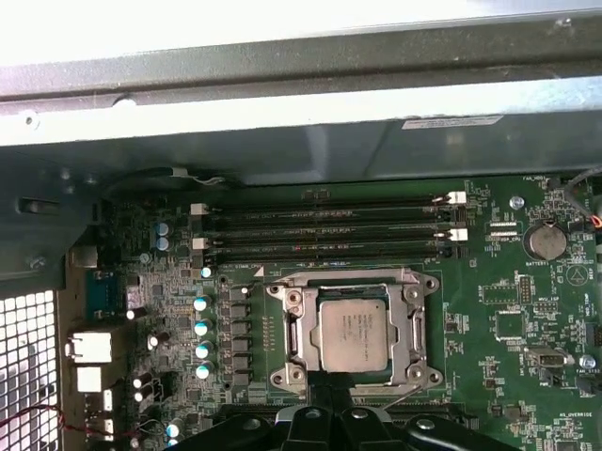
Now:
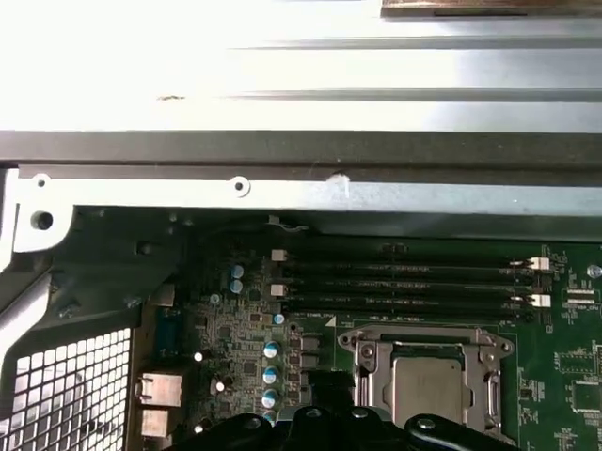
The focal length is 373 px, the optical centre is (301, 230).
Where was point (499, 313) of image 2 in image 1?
[421, 251]
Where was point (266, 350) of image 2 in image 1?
[195, 303]
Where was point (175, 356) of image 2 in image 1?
[111, 316]
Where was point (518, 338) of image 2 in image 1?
[443, 274]
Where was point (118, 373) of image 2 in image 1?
[40, 334]
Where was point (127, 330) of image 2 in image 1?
[49, 292]
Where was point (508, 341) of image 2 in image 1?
[433, 278]
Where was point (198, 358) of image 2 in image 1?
[130, 316]
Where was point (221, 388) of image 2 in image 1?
[155, 342]
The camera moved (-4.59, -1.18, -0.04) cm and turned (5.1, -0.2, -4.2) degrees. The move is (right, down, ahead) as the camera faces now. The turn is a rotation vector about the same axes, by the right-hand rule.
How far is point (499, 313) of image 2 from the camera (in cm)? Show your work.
In image 1: (421, 251)
Lens distortion: small
Without the rotation = (421, 251) rotated by (-5.1, 0.2, 4.2) degrees = (421, 294)
Shift in x = 421 - 499 = -78 px
Pixels from centre = 421 - 301 = 120 px
Depth = (focal length * move right - pixels from centre * move ahead) / shift = (373 * (-4.59) - 120 * (-0.04)) / (-78) = (-1712.07 - (-4.8)) / (-78) = -1707.27 / (-78) = 21.9 cm
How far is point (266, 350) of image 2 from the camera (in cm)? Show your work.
In image 1: (195, 303)
Lens distortion: small
Without the rotation = (195, 303) rotated by (-5.1, 0.2, 4.2) degrees = (188, 330)
Shift in x = 188 - 266 = -78 px
Pixels from centre = 188 - 301 = -113 px
Depth = (focal length * move right - pixels from centre * move ahead) / shift = (373 * (-4.59) - (-113) * (-0.04)) / (-78) = (-1712.07 - 4.52) / (-78) = -1716.59 / (-78) = 22.0 cm
